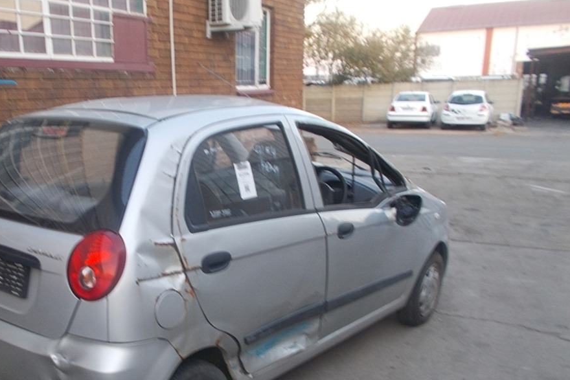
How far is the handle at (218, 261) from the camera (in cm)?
228.1
